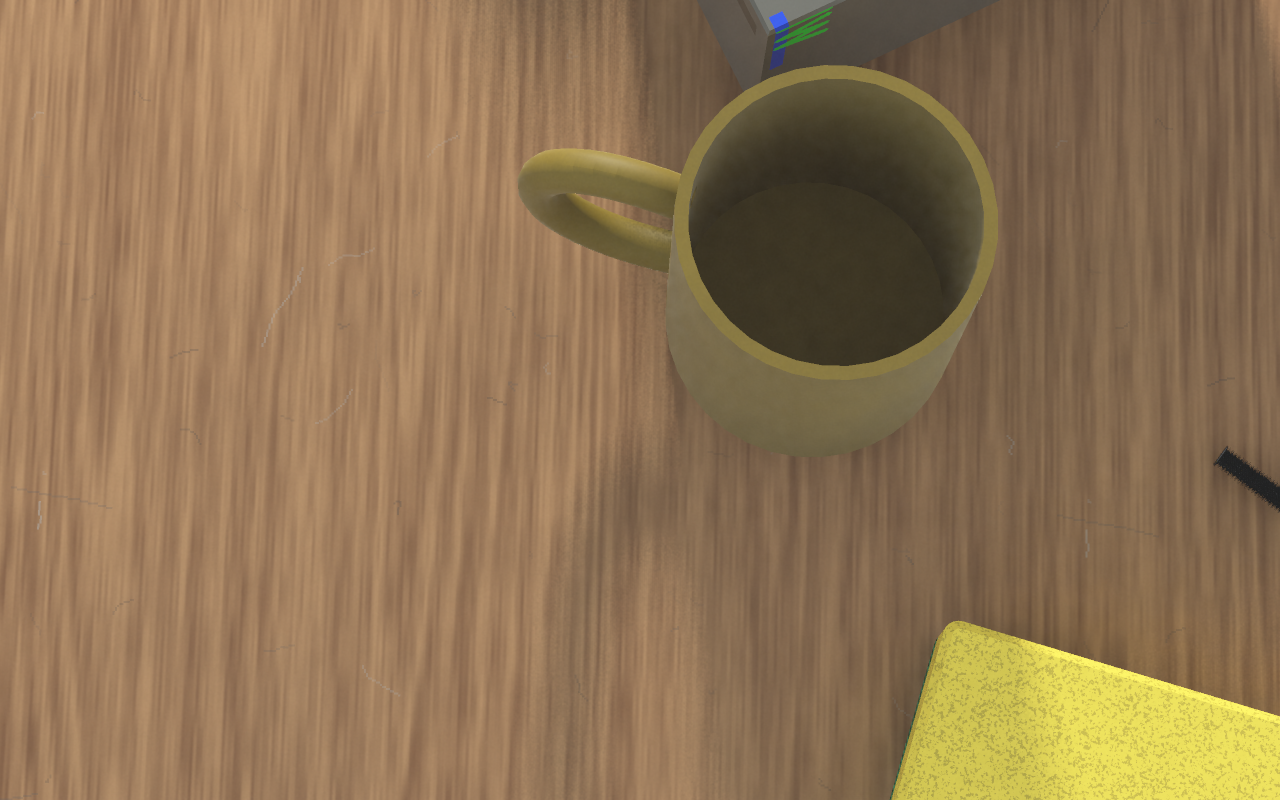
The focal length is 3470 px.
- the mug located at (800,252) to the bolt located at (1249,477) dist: 11.7 cm
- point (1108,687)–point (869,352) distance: 9.8 cm
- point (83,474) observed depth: 81.1 cm
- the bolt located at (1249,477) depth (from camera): 80.9 cm
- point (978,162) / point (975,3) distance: 10.2 cm
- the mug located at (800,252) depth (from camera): 82.0 cm
